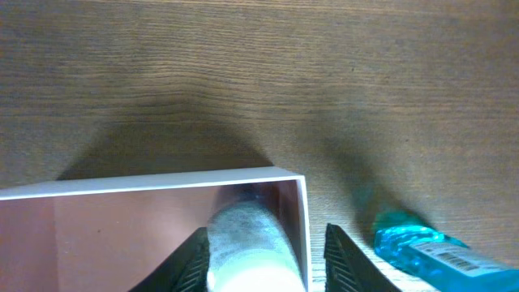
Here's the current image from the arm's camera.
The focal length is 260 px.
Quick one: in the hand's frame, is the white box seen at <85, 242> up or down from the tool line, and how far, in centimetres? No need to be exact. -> Shift 10 centimetres down.
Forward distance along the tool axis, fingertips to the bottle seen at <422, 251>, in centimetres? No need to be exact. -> Around 8 centimetres to go.
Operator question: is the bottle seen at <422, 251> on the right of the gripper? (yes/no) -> yes
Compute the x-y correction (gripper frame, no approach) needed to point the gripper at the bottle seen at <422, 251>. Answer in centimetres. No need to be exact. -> It's 13 centimetres right and 9 centimetres down in the gripper's frame.
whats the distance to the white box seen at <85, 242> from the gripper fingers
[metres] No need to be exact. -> Approximately 0.20 metres.
